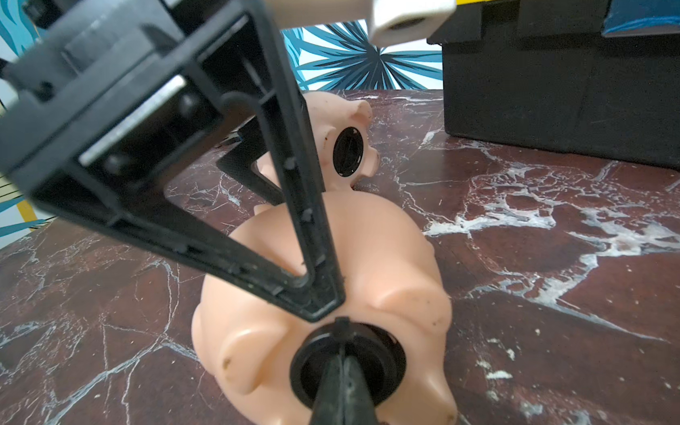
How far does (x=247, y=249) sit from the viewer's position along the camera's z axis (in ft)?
0.272

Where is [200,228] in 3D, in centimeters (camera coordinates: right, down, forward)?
(-4.0, 0.4, 7.8)

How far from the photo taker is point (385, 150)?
358 mm

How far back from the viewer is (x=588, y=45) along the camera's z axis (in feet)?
0.684

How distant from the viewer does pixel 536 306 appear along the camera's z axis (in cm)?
16.7

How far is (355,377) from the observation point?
0.081 metres

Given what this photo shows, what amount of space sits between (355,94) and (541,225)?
0.443m

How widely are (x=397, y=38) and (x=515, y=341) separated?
0.164 meters

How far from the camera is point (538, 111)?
0.259m

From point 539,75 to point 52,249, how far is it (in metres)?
0.598

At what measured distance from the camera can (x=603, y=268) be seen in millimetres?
175

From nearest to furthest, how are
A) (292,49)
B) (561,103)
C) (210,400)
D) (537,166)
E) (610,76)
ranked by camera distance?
(210,400)
(610,76)
(561,103)
(537,166)
(292,49)

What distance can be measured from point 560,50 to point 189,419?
36.6 centimetres

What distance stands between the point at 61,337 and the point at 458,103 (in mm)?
445

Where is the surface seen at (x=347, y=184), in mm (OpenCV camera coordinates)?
(7, -26, 271)

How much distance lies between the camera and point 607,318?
153mm

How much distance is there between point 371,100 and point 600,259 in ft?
1.365

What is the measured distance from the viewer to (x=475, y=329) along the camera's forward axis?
0.165m

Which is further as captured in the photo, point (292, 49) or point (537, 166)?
point (292, 49)

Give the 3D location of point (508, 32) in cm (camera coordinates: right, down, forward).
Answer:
(14.7, -14.5, 23.7)

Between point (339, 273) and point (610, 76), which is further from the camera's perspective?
point (610, 76)

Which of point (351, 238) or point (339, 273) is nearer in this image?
point (339, 273)

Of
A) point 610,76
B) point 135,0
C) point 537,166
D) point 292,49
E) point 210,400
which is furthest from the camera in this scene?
point 292,49
